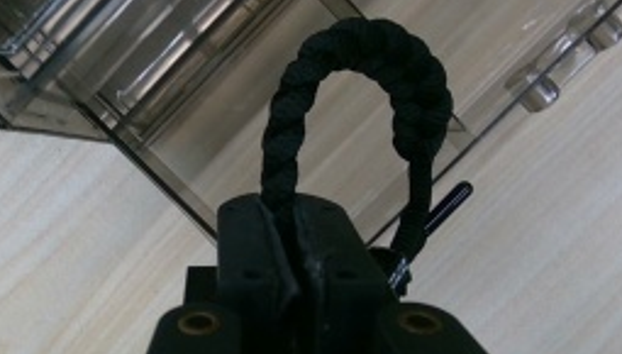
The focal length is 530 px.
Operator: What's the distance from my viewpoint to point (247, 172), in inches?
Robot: That's 8.0 in.
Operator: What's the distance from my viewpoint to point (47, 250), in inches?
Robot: That's 7.8 in.
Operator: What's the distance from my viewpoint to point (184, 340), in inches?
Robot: That's 2.5 in.
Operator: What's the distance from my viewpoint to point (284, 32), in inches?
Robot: That's 8.0 in.
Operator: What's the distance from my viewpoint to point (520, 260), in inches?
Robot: That's 8.5 in.
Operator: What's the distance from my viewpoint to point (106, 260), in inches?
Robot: That's 7.9 in.
